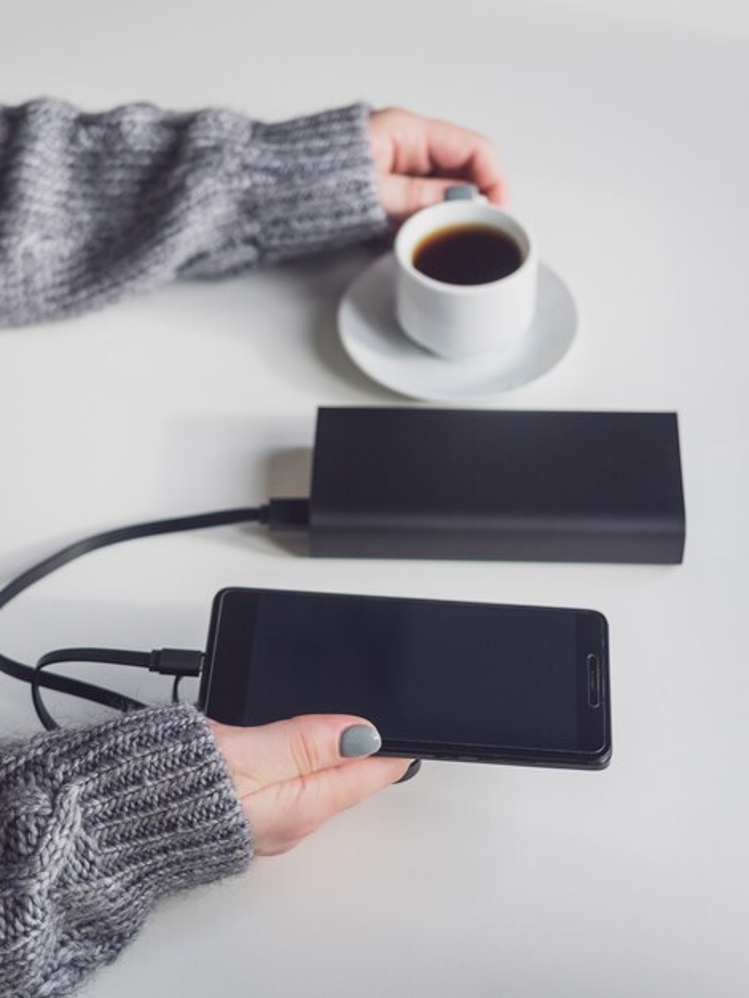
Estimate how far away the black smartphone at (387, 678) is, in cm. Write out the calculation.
Edge pixels: (203, 666), (609, 691)
Actual size across the line of sight ≈ 19.6 cm
Apparent size = √((609 − 203)² + (691 − 666)²) = 407 px
Focal length ≈ 1200 px
Distance from the camera = focal length × actual size ÷ apparent size = 1200 × 19.6 ÷ 407 = 57.8 cm
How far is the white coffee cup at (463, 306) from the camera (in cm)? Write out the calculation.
Edge pixels: (465, 199), (465, 361)
Actual size across the line of sight ≈ 9.5 cm
Apparent size = 361 − 199 = 162 px
Distance from the camera = focal length × actual size ÷ apparent size = 1200 × 9.5 ÷ 162 = 70.4 cm
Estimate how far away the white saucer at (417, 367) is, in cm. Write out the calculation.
Edge pixels: (336, 322), (575, 339)
Actual size across the line of sight ≈ 14.6 cm
Apparent size = √((575 − 336)² + (339 − 322)²) = 240 px
Distance from the camera = focal length × actual size ÷ apparent size = 1200 × 14.6 ÷ 240 = 73.0 cm
